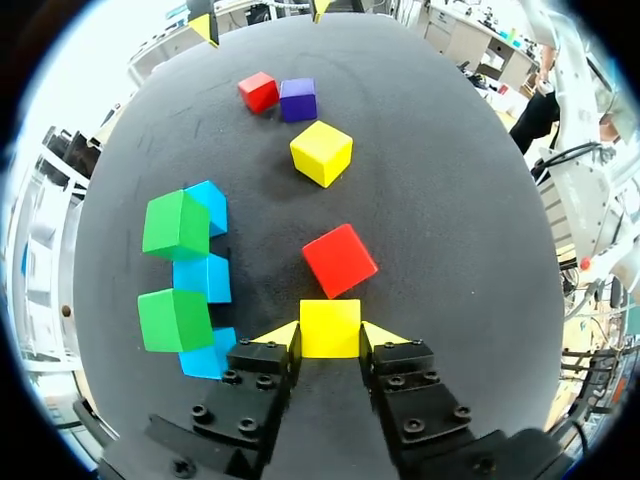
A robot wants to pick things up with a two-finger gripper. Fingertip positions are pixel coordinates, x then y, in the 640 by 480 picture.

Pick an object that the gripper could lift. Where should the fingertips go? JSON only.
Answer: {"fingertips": [[289, 192], [355, 139]]}

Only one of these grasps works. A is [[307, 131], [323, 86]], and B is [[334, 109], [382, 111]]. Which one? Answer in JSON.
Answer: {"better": "A", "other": "misses"}

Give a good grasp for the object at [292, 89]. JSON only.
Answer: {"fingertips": [[273, 108], [328, 104]]}

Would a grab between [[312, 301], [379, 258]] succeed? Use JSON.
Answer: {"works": true}

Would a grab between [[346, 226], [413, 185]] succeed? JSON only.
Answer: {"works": false, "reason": "finger_hits_object"}

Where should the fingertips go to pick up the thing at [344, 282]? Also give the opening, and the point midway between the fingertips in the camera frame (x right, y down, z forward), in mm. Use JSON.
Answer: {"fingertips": [[301, 287], [373, 244]], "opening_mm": 52, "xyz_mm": [5, 13, 129]}

